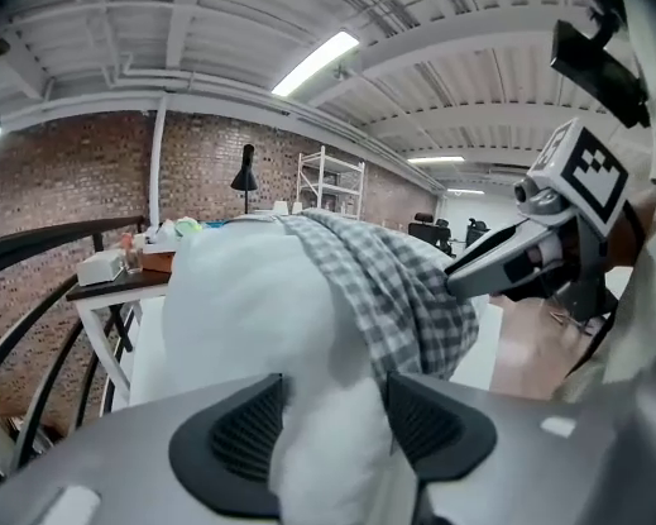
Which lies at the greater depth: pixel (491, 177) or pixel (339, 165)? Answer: Pixel (491, 177).
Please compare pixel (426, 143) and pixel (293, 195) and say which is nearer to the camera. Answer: Pixel (293, 195).
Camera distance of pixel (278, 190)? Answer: 10.0 feet.
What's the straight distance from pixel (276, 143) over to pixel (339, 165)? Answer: 3.6 feet.
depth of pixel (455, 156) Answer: 9.8 feet.
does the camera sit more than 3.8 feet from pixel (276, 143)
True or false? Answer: True.
